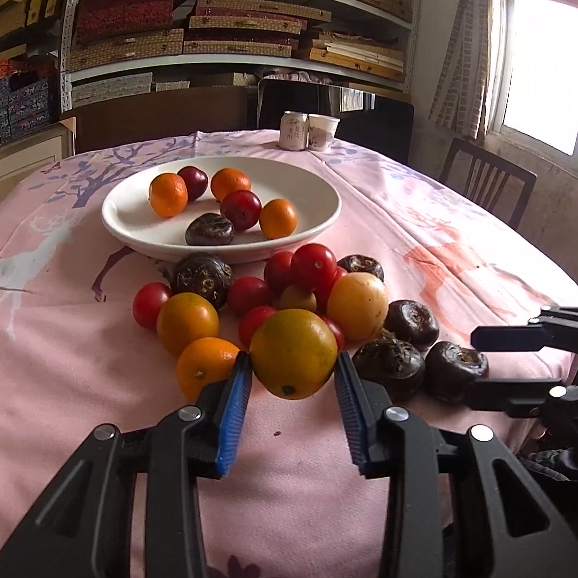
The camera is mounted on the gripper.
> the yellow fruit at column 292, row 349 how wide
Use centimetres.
For the yellow fruit at column 292, row 349, the width is 3.5 centimetres.
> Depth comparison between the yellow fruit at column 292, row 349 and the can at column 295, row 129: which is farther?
Between the yellow fruit at column 292, row 349 and the can at column 295, row 129, the more distant from the lens is the can.
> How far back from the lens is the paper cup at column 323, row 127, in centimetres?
From the lens, the paper cup at column 323, row 127 is about 58.6 centimetres away.
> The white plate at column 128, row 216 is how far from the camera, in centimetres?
Looking through the camera, the white plate at column 128, row 216 is about 26.6 centimetres away.
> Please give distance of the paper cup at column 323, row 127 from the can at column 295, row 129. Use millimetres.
As the crow flies, the paper cup at column 323, row 127 to the can at column 295, row 129 is 67 millimetres.
